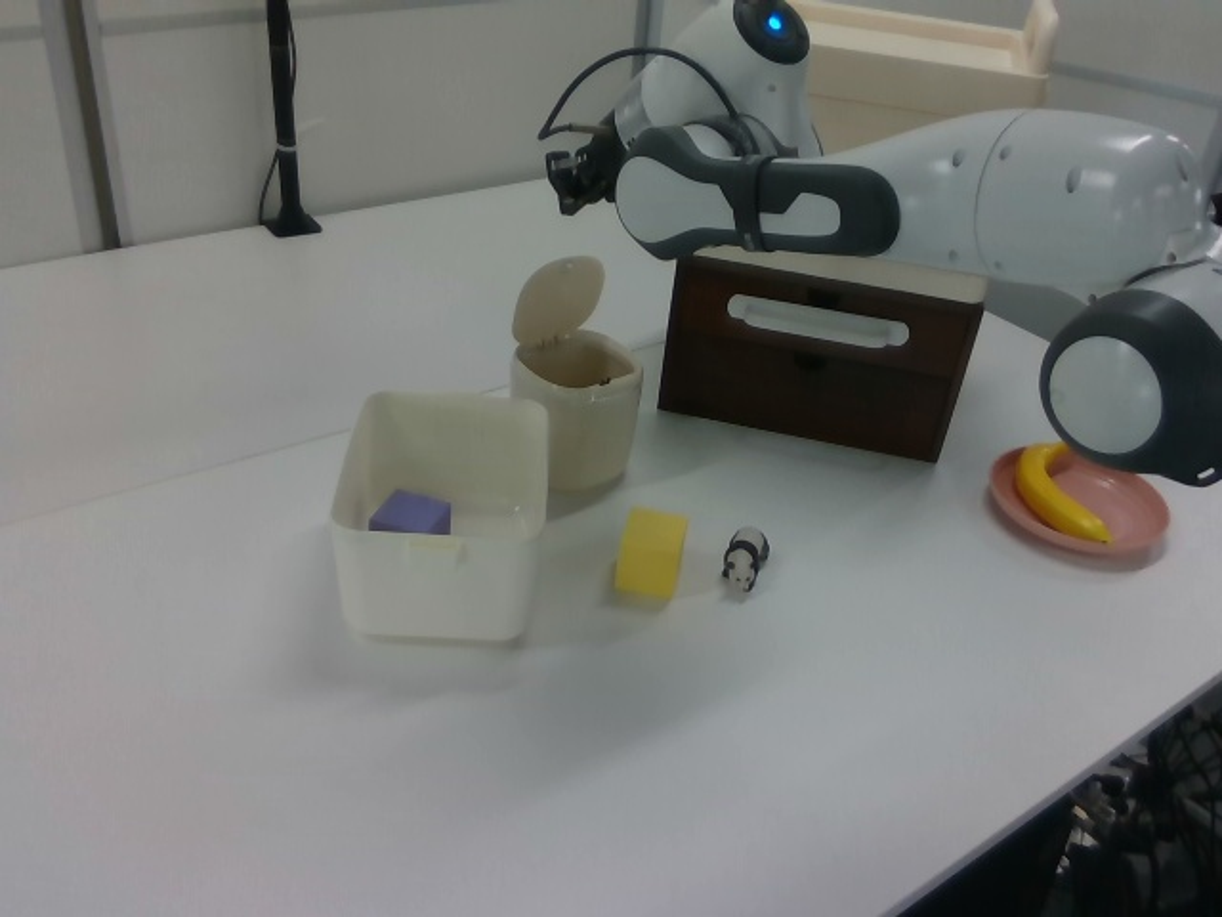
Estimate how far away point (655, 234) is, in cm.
89.3
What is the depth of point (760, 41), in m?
0.88
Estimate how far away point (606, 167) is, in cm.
106.9
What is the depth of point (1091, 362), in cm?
63.5
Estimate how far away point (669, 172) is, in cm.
86.5
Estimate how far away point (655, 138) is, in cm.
88.0
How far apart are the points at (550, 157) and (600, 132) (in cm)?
6.0
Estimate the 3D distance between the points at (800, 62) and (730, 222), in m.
0.16
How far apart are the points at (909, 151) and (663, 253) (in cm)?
22.0
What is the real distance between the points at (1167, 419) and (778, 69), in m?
0.42
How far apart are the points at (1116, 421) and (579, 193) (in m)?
0.65
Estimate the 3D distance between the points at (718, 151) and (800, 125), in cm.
8.4
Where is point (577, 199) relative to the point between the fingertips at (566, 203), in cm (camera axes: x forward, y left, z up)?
-4.1, -1.3, -0.5
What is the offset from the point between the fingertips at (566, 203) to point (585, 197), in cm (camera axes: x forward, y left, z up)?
-4.3, -2.1, -0.4
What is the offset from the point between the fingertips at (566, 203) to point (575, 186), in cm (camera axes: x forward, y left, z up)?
-5.3, -1.1, 0.5
